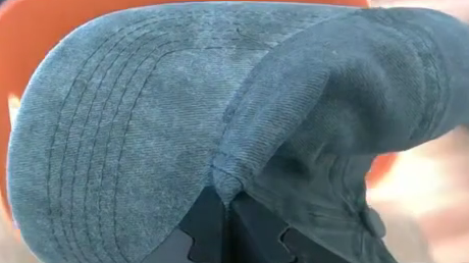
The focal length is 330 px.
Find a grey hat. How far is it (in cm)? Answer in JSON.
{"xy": [249, 97], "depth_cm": 10.5}
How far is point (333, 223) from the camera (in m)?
0.122
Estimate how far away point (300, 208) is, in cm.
11.6
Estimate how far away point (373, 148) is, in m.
0.122
